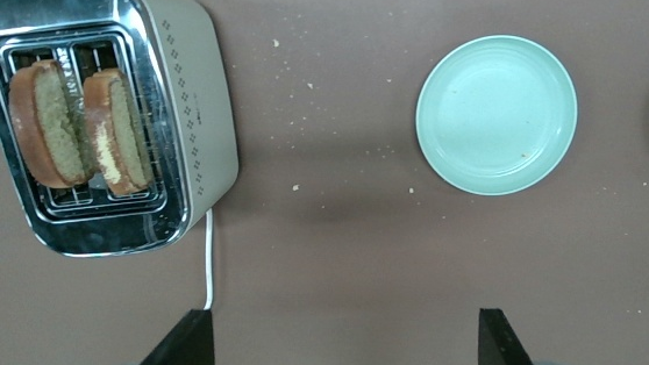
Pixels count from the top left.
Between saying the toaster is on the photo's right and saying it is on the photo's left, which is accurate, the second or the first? The second.
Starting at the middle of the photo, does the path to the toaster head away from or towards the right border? Away from.
